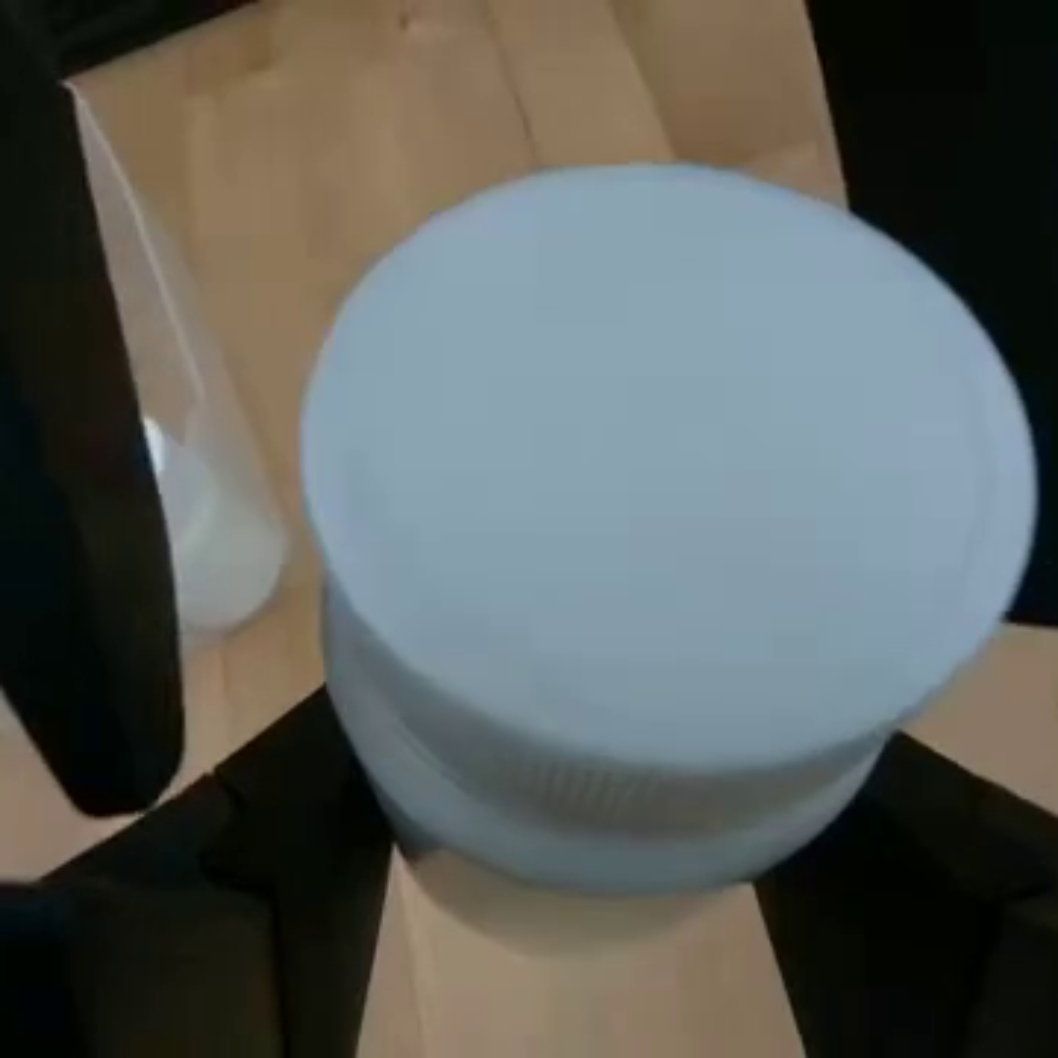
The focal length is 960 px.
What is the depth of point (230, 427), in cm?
30.8
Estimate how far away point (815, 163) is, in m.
0.322
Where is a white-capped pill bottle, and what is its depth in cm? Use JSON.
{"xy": [662, 530], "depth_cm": 4.6}
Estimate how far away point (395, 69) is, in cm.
40.4
